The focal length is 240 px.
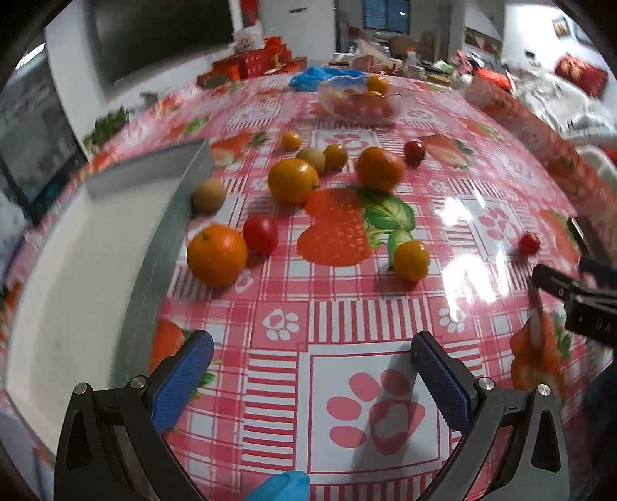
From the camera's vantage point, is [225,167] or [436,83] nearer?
[225,167]

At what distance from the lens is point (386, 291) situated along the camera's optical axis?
0.434ft

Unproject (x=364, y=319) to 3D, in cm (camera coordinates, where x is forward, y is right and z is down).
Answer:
(12.4, 2.9, 3.0)

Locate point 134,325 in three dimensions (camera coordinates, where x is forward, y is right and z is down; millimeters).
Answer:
(101, -97, 34)

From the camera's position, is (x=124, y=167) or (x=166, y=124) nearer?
(x=124, y=167)

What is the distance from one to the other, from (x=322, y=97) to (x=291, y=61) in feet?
9.522

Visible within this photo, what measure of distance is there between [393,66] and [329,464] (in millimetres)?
1296

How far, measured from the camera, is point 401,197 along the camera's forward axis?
7.00 inches

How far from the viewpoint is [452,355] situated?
0.106 meters

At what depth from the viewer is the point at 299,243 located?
0.156 meters

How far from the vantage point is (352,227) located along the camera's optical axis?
0.162 meters

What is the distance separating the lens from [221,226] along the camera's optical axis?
0.131 meters

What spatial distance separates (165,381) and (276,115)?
34.9 cm

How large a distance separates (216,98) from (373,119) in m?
0.390

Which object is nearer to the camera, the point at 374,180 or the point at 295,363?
the point at 295,363

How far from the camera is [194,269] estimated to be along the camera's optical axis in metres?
0.124

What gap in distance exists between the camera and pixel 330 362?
112 millimetres
